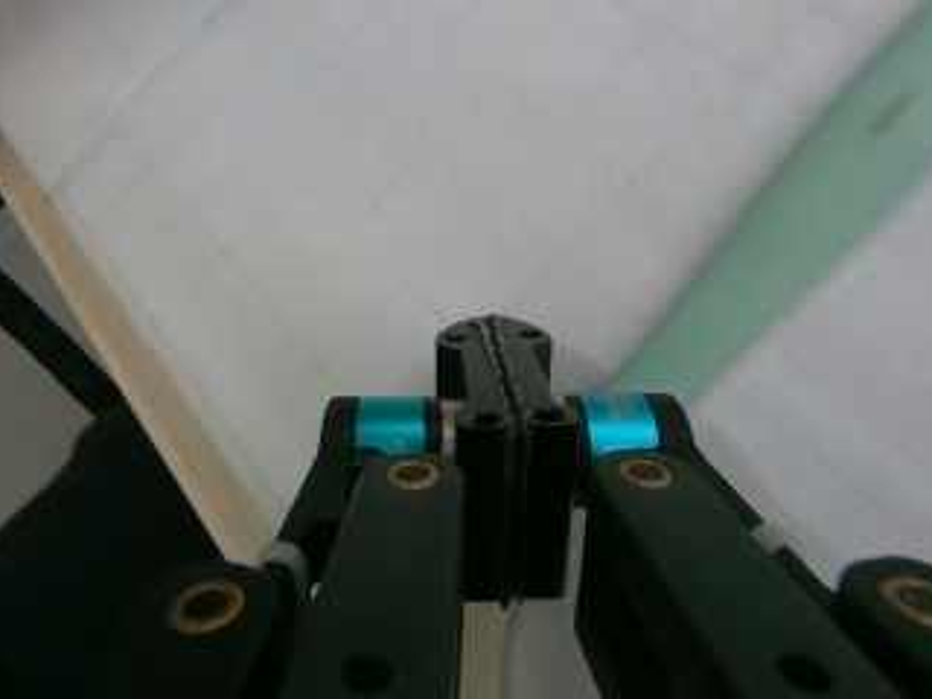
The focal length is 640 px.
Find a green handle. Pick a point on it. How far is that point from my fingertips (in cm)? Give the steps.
Where the fingertips would meet: at (473, 384), depth ≈ 11.2 cm
Green handle: at (825, 187), depth ≈ 10.4 cm
Forward = object depth - fingertip depth = 10.4 - 11.2 = -0.8 cm
Right of the fingertips ≈ 5.8 cm
Down from the fingertips ≈ -3.3 cm
Straight-line distance = √(forward² + right² + down²) = √((-0.8)² + 5.8² + (-3.3)²) = 6.7 cm
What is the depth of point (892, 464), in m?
0.090
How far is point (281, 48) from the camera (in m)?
0.159
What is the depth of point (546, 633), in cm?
8.7
